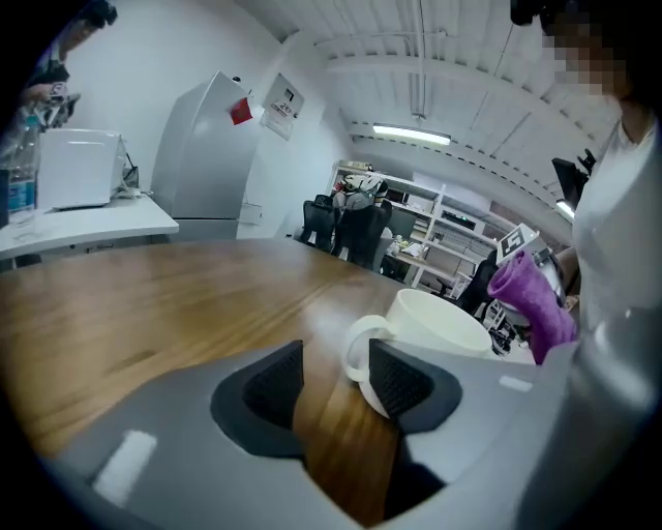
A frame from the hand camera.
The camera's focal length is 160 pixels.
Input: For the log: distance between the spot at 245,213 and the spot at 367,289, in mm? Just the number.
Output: 1585
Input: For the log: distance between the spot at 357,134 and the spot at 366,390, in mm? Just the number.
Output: 4006
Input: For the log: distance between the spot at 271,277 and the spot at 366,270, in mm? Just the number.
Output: 352
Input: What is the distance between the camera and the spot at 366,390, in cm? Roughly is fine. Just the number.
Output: 11
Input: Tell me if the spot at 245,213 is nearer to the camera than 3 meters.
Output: Yes
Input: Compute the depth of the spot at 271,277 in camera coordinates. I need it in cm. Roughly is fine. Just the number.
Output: 28
